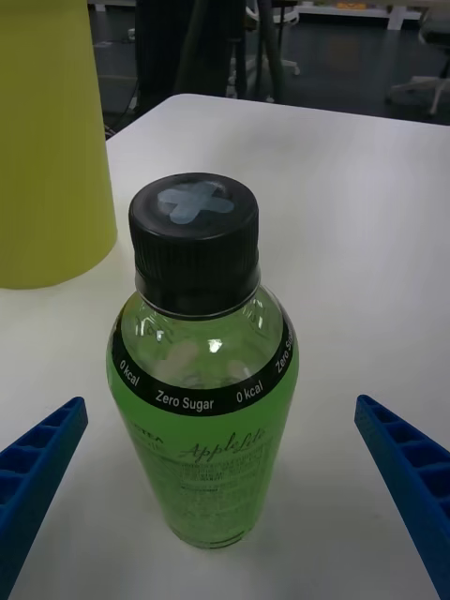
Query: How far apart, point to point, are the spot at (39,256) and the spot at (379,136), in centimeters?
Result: ~57.5 centimeters
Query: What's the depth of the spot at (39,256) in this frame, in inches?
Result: ~13.3 inches
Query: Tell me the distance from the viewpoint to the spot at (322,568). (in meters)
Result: ~0.203 meters
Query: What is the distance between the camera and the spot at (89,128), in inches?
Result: ~12.1 inches
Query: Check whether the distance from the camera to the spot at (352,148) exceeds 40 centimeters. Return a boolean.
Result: true
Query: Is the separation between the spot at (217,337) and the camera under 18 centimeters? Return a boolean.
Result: true
